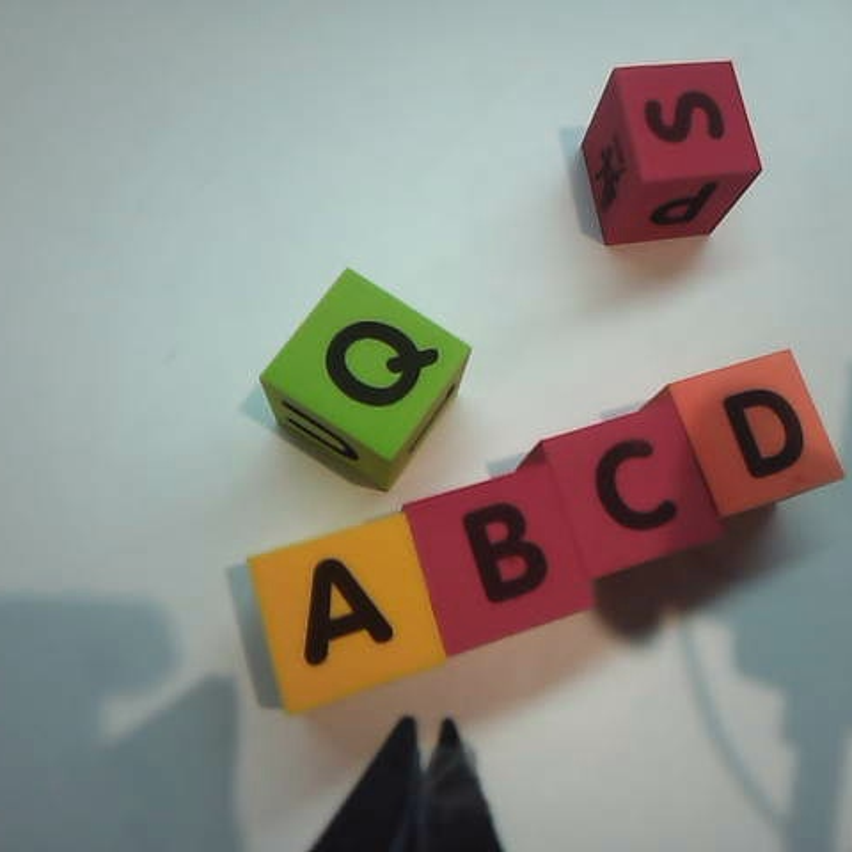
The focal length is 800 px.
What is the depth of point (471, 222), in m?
0.342
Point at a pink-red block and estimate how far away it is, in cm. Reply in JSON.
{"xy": [671, 158], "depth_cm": 30.6}
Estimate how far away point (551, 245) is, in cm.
34.6
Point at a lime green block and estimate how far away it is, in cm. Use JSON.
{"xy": [368, 371], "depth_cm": 26.7}
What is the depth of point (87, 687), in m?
0.274
